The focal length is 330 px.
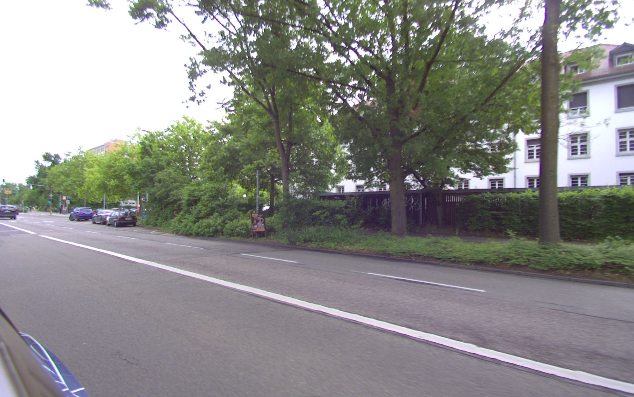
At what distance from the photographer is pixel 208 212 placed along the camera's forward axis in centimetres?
1928

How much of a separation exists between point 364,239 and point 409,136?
4466 millimetres

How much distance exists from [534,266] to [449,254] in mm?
2111

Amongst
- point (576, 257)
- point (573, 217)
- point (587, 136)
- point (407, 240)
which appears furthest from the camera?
point (587, 136)

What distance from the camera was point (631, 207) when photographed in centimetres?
1353

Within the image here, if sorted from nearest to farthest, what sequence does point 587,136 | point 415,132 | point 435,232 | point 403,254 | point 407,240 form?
point 403,254 < point 407,240 < point 415,132 < point 435,232 < point 587,136

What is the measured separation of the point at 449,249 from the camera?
33.2ft

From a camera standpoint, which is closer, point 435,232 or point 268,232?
point 268,232

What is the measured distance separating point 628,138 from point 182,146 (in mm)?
41579

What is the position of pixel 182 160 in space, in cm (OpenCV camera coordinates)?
(-1404, -392, 3581)

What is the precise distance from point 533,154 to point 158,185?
30.9 metres

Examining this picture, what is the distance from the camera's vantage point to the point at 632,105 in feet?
80.3

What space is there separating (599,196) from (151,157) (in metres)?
31.6

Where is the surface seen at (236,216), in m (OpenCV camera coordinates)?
(-4.31, 1.06, 18.74)

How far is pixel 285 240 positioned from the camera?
1512cm

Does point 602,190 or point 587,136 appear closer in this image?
point 602,190

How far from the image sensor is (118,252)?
432 inches

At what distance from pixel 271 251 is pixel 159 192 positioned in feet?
51.2

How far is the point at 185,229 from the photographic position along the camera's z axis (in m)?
20.2

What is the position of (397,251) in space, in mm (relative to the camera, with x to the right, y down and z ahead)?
(2754, 1708, 10627)

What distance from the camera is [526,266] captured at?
27.6 feet

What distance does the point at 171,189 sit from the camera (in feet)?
81.1
